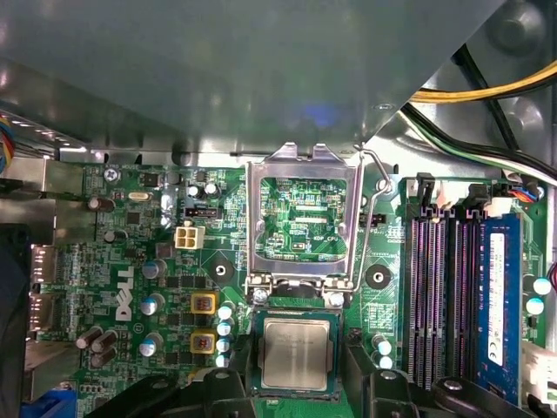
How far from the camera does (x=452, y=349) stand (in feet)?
0.514

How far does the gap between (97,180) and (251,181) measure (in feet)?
0.267

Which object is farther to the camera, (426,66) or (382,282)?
(382,282)

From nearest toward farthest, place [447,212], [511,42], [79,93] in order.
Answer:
[79,93], [447,212], [511,42]

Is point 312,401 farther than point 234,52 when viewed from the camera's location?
Yes

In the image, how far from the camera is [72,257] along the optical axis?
168mm

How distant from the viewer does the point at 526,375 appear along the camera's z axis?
14.5 cm

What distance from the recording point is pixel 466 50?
0.175 m

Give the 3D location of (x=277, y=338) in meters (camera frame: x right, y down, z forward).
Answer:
(0.000, 0.056, 0.156)

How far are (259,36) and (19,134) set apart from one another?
5.29 inches

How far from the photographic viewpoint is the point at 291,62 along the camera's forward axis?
2.95 inches

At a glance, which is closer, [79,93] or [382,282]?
[79,93]

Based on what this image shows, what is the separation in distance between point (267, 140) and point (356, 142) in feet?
0.122

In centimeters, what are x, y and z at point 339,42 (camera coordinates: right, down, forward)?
(1.2, -3.3, 6.6)

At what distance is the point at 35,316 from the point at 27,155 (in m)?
0.075

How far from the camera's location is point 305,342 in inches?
6.11

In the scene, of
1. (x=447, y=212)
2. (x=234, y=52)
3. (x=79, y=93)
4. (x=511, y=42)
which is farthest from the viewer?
(x=511, y=42)

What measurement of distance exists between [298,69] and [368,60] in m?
0.016

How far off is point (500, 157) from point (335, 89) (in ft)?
0.381

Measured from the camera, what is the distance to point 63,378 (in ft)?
0.501

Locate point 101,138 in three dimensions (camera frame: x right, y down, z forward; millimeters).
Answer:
(-79, -34, 153)

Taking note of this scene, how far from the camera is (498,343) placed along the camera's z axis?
0.140 meters

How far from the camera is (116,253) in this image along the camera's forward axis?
167mm
